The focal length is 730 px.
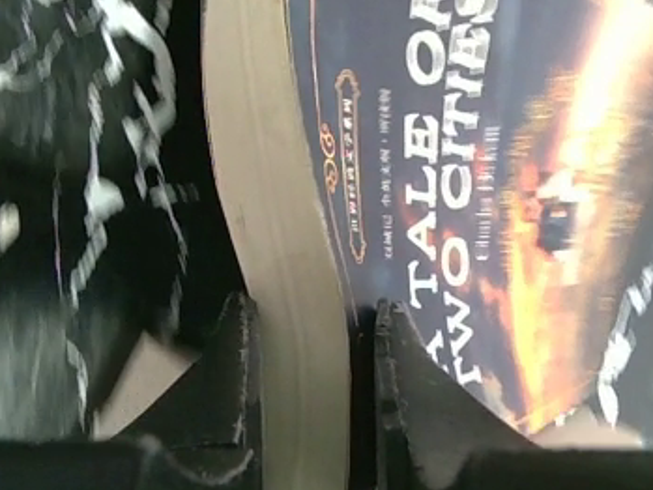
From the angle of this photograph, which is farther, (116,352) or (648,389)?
(648,389)

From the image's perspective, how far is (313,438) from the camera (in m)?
0.13

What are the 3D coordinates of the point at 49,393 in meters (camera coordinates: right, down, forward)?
(-0.062, 0.033, 0.165)

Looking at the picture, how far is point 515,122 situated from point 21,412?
0.449 feet

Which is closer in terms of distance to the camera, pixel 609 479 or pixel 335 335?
pixel 609 479

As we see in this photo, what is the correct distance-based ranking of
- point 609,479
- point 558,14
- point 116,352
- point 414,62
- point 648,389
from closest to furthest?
point 609,479, point 414,62, point 116,352, point 558,14, point 648,389

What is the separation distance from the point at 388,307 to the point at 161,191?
64mm

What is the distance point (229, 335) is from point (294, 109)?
0.131ft

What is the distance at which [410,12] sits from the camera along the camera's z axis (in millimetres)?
153

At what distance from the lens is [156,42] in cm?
16.0

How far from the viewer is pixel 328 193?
0.13 meters

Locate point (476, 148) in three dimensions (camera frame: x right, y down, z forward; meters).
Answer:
(0.036, -0.023, 0.173)

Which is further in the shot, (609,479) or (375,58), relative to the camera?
(375,58)

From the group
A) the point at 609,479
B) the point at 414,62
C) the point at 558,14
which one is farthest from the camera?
the point at 558,14

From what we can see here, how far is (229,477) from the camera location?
6.4 centimetres

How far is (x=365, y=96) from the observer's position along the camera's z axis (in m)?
0.14

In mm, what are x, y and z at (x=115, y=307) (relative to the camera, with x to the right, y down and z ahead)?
(-49, 14, 170)

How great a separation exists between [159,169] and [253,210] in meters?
0.05

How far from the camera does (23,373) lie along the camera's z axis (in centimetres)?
16.0

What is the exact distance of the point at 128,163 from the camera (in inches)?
6.43

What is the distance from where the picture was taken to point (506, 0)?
18.3cm

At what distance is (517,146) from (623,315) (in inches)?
7.65

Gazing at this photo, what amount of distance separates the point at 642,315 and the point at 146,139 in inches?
11.37
